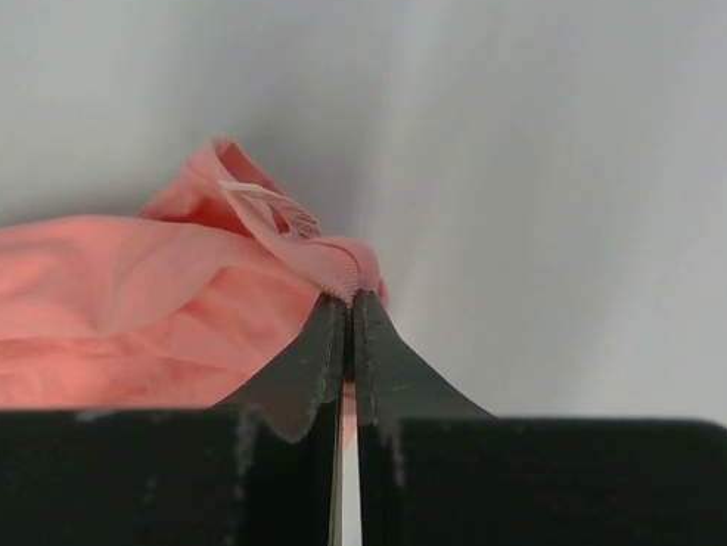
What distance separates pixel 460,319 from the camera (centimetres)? around 29.5 centimetres
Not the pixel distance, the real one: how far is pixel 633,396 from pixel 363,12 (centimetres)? around 24.3 centimetres
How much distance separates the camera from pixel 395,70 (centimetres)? around 28.0 centimetres
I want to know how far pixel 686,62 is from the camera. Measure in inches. around 11.8 inches
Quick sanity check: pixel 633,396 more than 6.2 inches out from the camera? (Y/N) Y
